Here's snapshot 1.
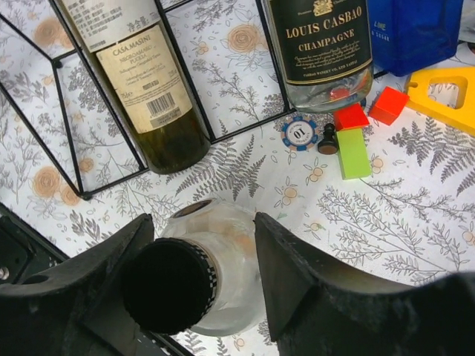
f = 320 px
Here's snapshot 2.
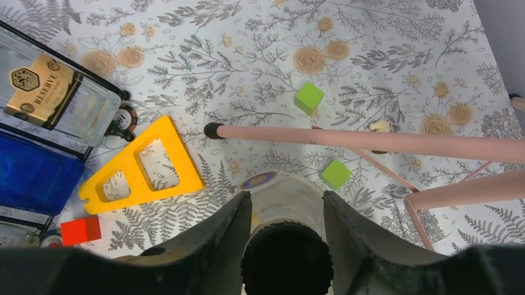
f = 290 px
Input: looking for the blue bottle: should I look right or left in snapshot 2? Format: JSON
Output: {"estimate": "left"}
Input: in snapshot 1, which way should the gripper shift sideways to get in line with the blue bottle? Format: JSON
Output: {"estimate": "right"}
